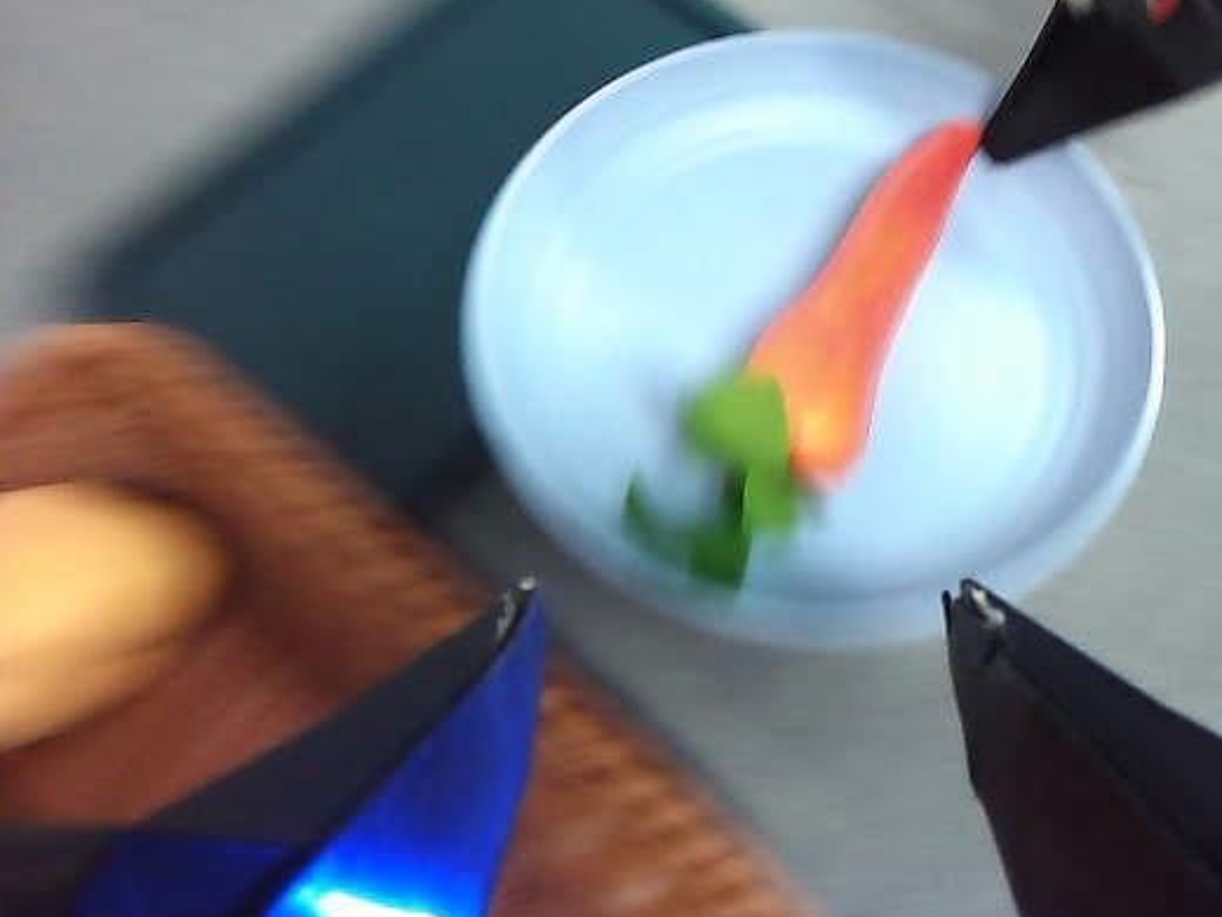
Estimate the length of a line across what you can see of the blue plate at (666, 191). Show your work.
Physical size ≈ 21.4 cm
Edges: (466, 289), (1162, 388)
Size in pixels = √((1162 - 466)² + (388 - 289)²) = 703 px
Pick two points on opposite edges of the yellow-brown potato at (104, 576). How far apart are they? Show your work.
Physical size ≈ 6.2 cm
Edges: (104, 487), (104, 708)
Size in pixels = 708 - 487 = 221 px
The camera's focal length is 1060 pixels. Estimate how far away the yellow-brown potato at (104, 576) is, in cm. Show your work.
Distance from the camera = focal length × physical size / size in pixels = 1060 × 6.2 / 221 = 29.7 cm
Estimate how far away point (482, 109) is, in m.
0.428
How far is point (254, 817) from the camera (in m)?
0.079
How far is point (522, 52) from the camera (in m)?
0.440
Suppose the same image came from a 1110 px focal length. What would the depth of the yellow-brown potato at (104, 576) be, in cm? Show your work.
Distance from the camera = focal length × physical size / size in pixels = 1110 × 6.2 / 221 = 31.1 cm
